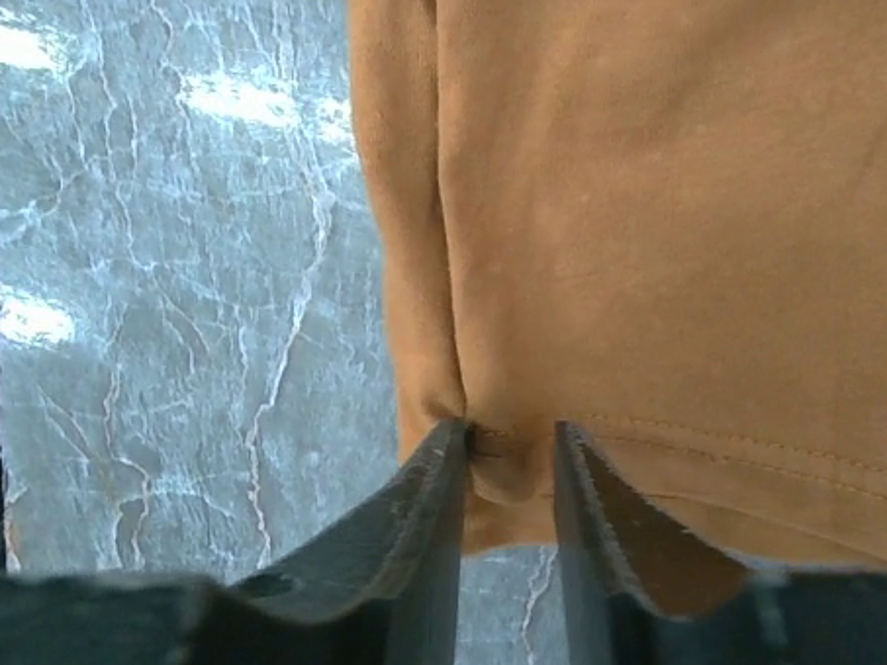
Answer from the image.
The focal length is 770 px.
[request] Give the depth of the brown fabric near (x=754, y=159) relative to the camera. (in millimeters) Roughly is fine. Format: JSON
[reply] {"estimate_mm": 133}
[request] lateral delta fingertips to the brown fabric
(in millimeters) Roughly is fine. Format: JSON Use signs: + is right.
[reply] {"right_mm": 43}
